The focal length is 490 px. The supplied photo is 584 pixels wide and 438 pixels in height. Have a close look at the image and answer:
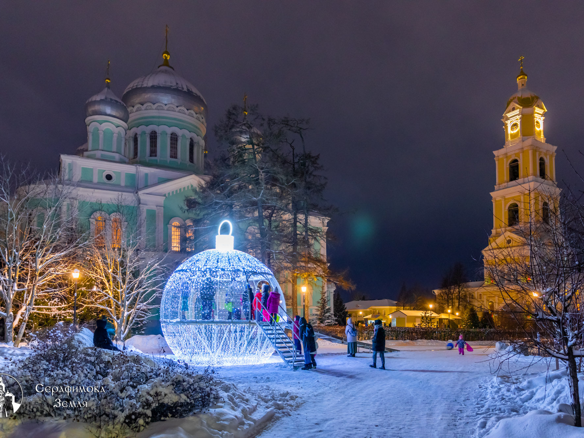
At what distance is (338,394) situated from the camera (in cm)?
966

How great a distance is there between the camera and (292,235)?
25.2 metres

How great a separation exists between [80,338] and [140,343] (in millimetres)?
7186

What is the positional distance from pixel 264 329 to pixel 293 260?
10.5 metres

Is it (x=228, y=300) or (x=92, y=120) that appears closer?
(x=228, y=300)

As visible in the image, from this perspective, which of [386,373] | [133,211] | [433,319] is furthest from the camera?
[433,319]

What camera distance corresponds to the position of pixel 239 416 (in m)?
7.16

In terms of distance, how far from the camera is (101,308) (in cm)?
2270

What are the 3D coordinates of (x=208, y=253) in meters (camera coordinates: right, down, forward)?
(-2.45, 1.02, 14.37)

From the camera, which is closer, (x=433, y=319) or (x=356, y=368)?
(x=356, y=368)

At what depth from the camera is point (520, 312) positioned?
592 centimetres

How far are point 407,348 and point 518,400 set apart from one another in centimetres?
1762

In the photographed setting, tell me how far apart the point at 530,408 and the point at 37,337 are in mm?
11593

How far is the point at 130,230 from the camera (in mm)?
27040

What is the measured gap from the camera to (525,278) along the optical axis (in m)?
7.20

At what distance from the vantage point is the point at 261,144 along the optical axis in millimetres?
24932

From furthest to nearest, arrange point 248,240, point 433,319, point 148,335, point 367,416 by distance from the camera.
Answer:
point 433,319 > point 248,240 > point 148,335 > point 367,416

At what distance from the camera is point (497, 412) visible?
808 centimetres

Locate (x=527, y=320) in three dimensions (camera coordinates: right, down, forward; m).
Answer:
(3.36, 1.44, 6.95)

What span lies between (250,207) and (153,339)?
8016mm

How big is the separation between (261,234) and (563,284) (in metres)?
18.2

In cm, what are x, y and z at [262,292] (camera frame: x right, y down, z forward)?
(-85, 212, 1414)

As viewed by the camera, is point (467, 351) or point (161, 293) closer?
point (467, 351)
